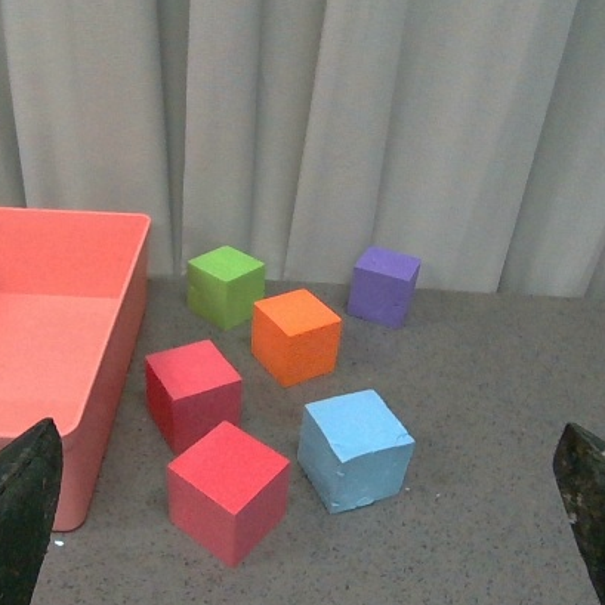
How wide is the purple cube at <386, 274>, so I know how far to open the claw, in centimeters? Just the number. 6.4
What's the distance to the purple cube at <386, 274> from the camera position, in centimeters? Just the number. 62.7
